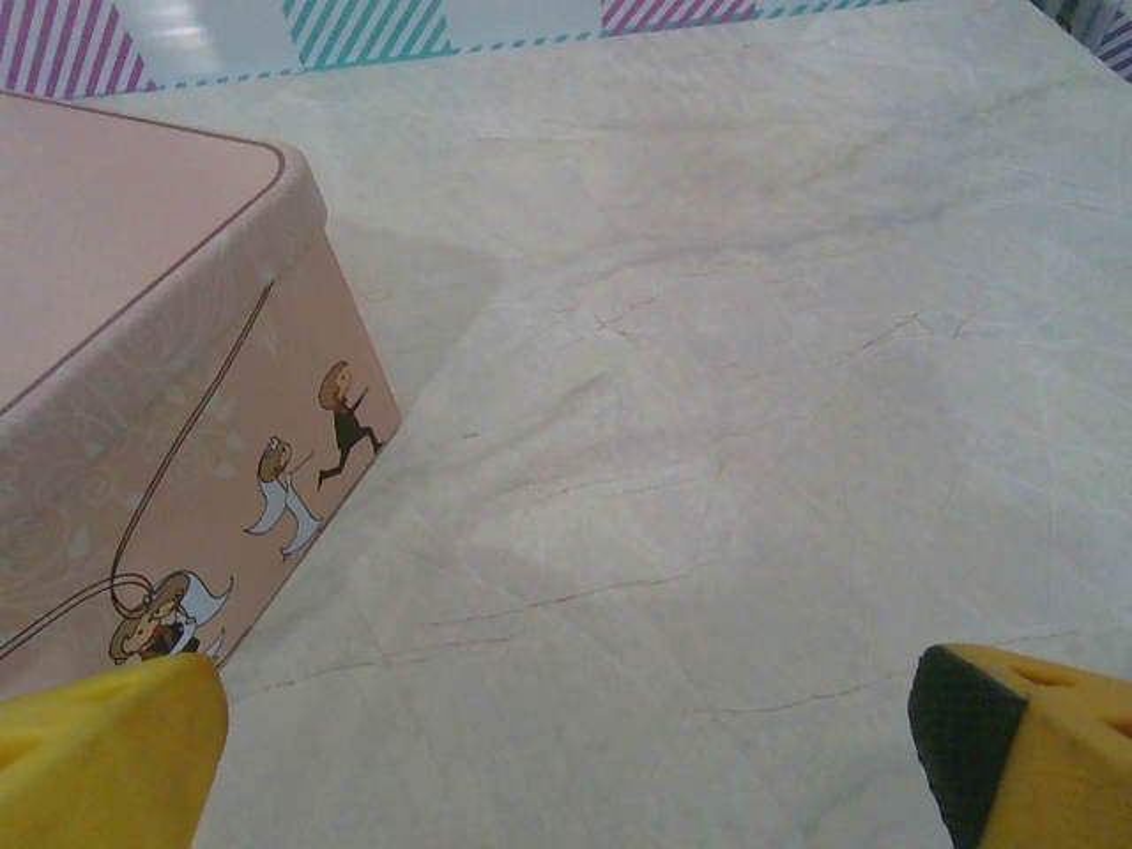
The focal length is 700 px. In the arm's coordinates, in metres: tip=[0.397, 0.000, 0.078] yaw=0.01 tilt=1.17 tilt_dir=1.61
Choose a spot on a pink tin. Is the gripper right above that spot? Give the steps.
Pink tin: at (142, 443)
Where the gripper would land: (591, 805)
Gap right in the image ≈ -0.080 m
Gap up in the image ≈ 0.048 m
Image right, in the arm's axes = (cos(yaw), sin(yaw)) = (cos(0.01), sin(0.01)) = (1.000, 0.010)
Image up, in the arm's axes = (-sin(yaw), cos(yaw)) = (-0.010, 1.000)
Move = gap right × image right + gap up × image up = -0.080 × (1.000, 0.010) + 0.048 × (-0.010, 1.000) = (-0.080, 0.047) m
Goal = tip + move = (0.397, 0.000) + (-0.080, 0.047) = (0.317, 0.047) m
Distance to move = √((-0.080)² + 0.047²) = 0.093 m
Lined up (within 0.02 m)? 0.093 ≥ 0.02, so no
